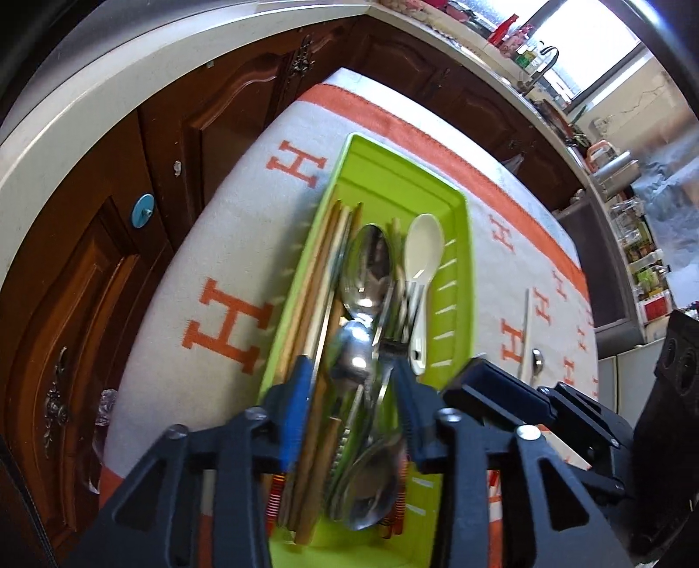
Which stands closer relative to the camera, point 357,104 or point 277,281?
point 277,281

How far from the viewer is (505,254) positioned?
0.29 metres

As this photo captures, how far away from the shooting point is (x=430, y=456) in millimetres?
65

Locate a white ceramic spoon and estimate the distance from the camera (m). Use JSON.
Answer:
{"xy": [422, 258], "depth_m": 0.201}

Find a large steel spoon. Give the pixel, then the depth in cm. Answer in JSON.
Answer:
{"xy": [367, 262], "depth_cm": 17.1}

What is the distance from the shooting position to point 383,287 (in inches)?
6.92

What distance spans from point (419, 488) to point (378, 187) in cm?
23.6

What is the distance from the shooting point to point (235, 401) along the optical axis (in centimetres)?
13.5

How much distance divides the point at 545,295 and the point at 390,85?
0.82 metres

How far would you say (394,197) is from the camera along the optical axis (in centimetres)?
22.9

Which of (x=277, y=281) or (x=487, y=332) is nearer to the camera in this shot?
(x=277, y=281)

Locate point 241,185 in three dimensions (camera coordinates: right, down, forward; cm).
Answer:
(-8.1, -8.5, 18.1)

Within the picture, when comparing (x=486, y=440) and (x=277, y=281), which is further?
(x=277, y=281)

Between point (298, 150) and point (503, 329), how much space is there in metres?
0.27

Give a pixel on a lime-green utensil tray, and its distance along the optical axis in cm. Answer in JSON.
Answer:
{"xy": [463, 245], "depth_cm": 19.7}

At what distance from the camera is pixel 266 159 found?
19.8cm

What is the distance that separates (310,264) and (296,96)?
0.55 metres

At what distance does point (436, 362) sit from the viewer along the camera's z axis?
177mm

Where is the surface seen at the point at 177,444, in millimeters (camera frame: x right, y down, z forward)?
(-52, 45, 60)

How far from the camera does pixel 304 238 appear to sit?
7.40 inches
